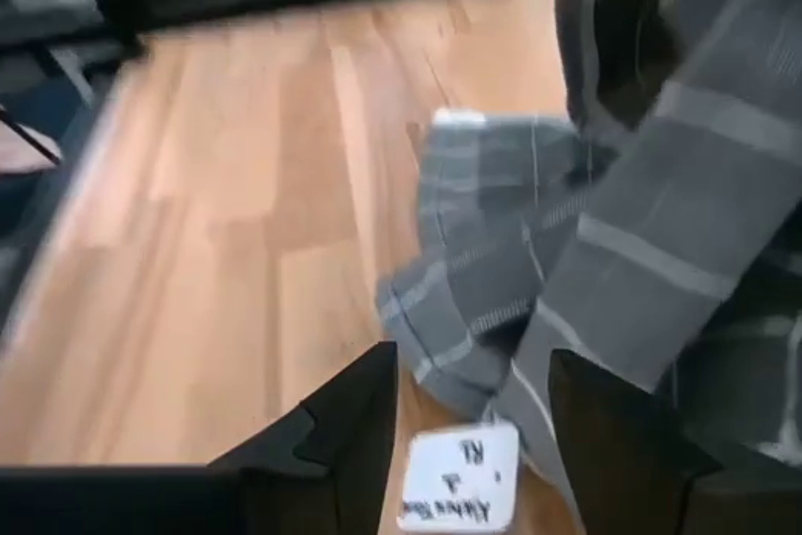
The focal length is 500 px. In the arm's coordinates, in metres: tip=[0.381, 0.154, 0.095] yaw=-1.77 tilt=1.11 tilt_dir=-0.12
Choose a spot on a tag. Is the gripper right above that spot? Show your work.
Tag: at (458, 480)
Spot straight below the gripper: (494, 480)
Gap right in the picture ~ -0.013 m
Gap up in the picture ~ 0.003 m
Picture right, in the arm's axes = (cos(yaw), sin(yaw)) = (cos(-1.77), sin(-1.77)) = (-0.198, -0.980)
Picture up, in the arm's axes = (-sin(yaw), cos(yaw)) = (0.980, -0.198)
Move = gap right * picture right + gap up * picture up = -0.013 * (-0.198, -0.980) + 0.003 * (0.980, -0.198) = (0.006, 0.012) m
New position = tip + move = (0.381, 0.154) + (0.006, 0.012) = (0.387, 0.166) m
Distance to move = sqrt(0.006**2 + 0.012**2) = 0.013 m
Lined up (within 0.02 m)? 0.013 < 0.02, so yes
